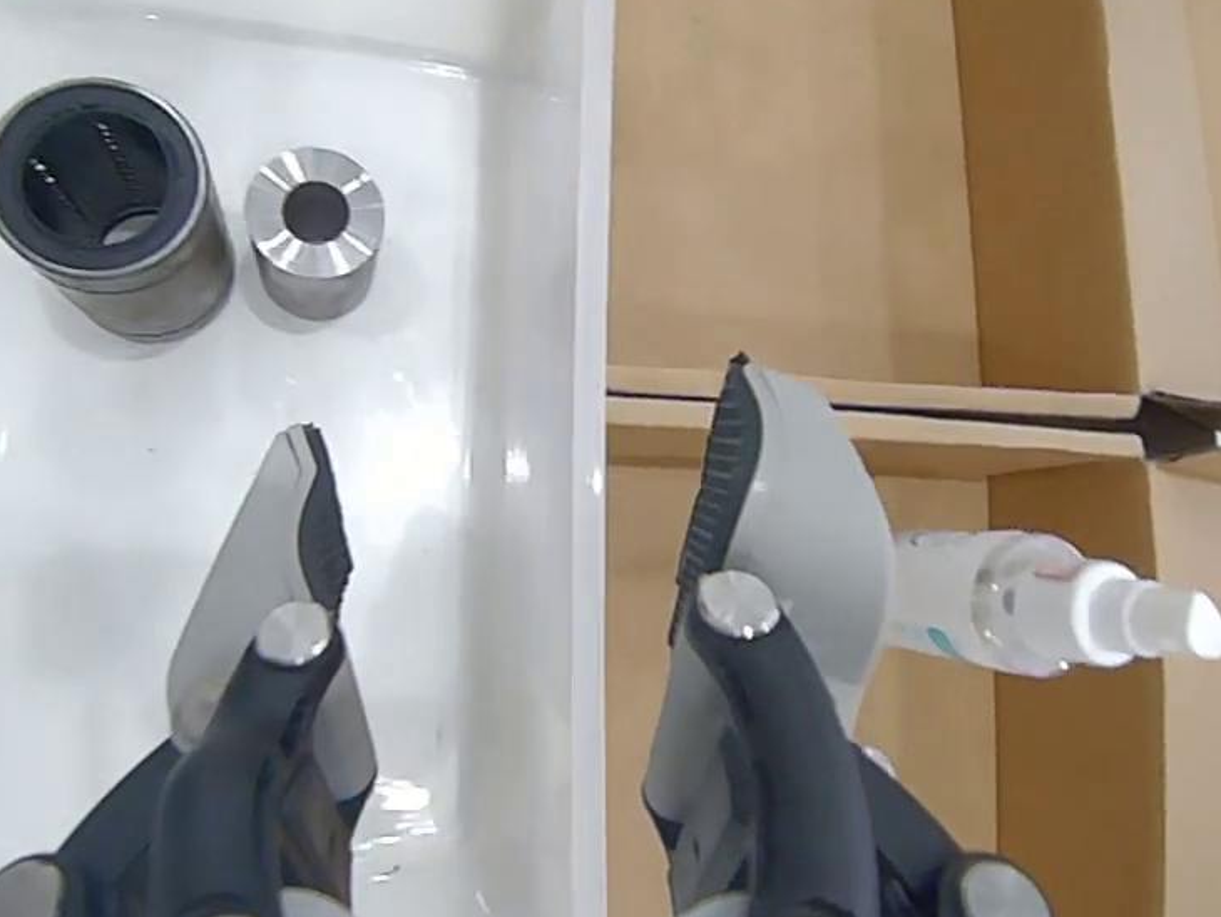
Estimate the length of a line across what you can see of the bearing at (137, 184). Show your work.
Actual span ≈ 5.0 cm
Endpoints: (51, 282), (188, 127)
Apparent span = √((188 − 51)² + (282 − 127)²) = 207 px
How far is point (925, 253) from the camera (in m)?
0.335
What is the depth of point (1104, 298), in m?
0.287
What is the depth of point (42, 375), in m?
0.246
